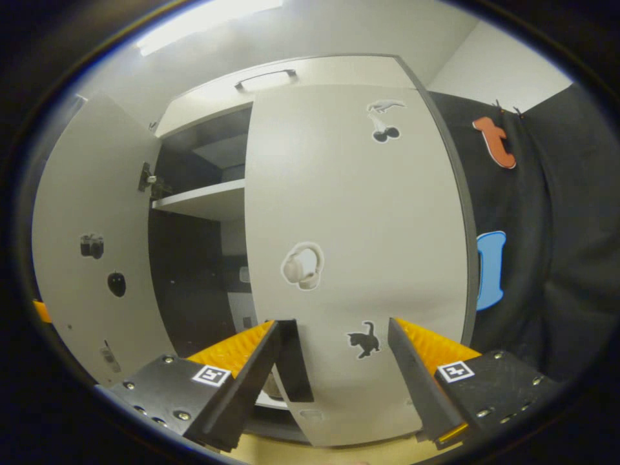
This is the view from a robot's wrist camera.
Please verify whether the lens is less than 10 cm from the surface at (449, 205).

No.

What depth does the camera see the surface at (281, 276) at in centimetres?

20.5 cm.

What's the difference between how far the surface at (495, 192) is and how far the surface at (365, 274) is from the camera in centimetres?

25.6 cm.

What's the camera depth reading for the surface at (237, 159) in centimetres?

49.4 cm.

The surface at (373, 382) — depth in centimetres?

18.3 cm.

